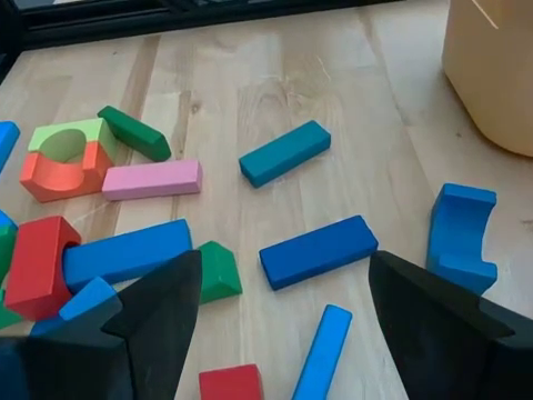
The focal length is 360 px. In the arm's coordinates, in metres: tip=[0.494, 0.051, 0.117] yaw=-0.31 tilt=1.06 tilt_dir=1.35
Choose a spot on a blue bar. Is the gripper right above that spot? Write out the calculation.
Blue bar: pixel (318, 250)
Where the gripper would land: (305, 355)
Error right in the picture ≈ 0.014 m
Error up in the picture ≈ 0.065 m
Picture right, in the arm's axes = (cos(yaw), sin(yaw)) = (cos(-0.31), sin(-0.31)) = (0.952, -0.305)
Picture up, in the arm's axes = (-sin(yaw), cos(yaw)) = (0.305, 0.952)
Move = error right × picture right + error up × picture up = 0.014 × (0.952, -0.305) + 0.065 × (0.305, 0.952) = (0.033, 0.058) m
Goal = tip + move = (0.494, 0.051) + (0.033, 0.058) = (0.527, 0.109) m
Length of the move = √(0.033² + 0.058²) = 0.067 m
Lined up (within 0.02 m)? 0.067 ≥ 0.02, so no
